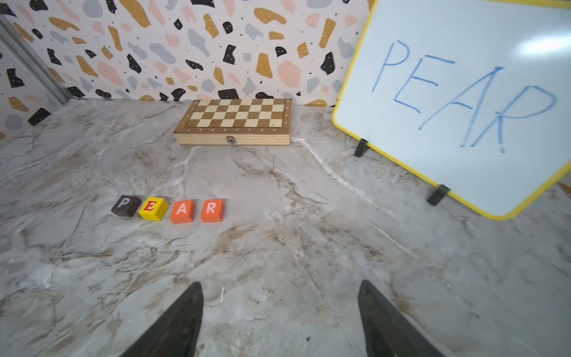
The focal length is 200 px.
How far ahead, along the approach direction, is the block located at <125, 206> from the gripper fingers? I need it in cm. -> 20.5 cm.
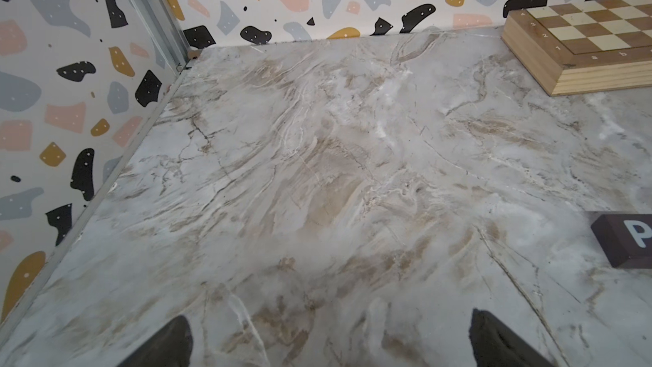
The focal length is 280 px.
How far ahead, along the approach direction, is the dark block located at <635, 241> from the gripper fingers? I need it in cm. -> 7.1 cm.
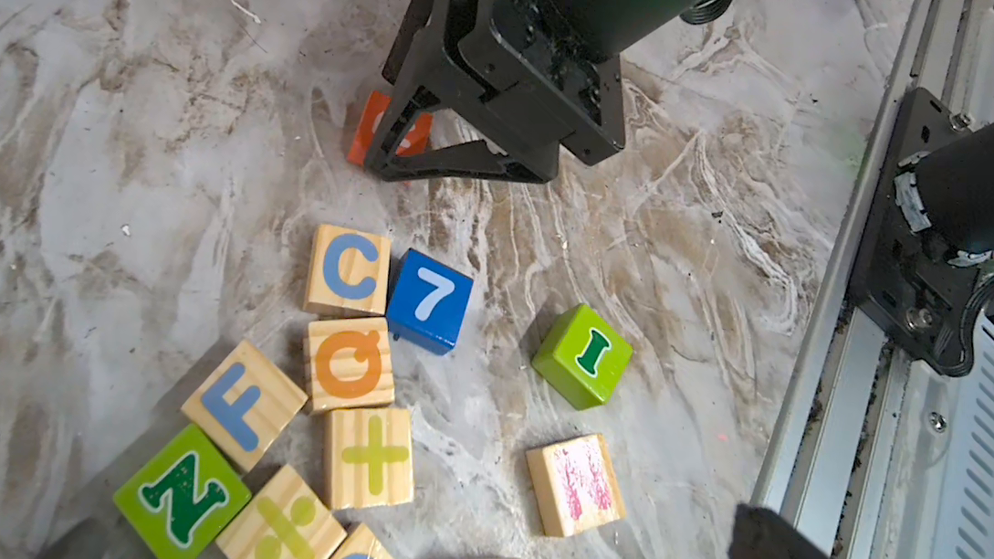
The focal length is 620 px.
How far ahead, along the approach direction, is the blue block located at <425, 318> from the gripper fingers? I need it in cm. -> 13.0 cm.
